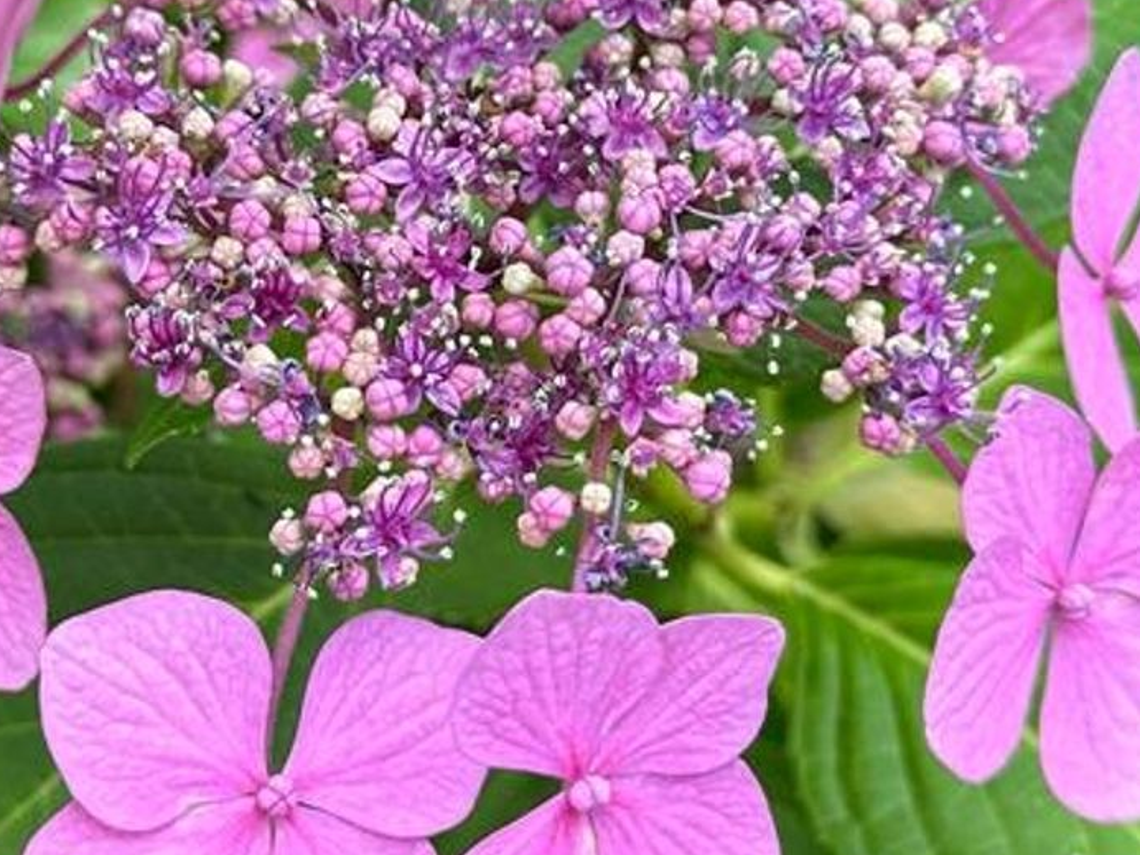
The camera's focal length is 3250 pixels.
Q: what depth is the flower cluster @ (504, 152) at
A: 260 mm.
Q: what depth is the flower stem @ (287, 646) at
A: 261 mm.
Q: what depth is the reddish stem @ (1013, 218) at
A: 277 mm.
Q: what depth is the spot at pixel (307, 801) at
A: 255 mm.
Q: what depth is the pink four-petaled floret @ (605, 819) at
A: 254 mm.
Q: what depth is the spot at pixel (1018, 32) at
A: 293 mm.
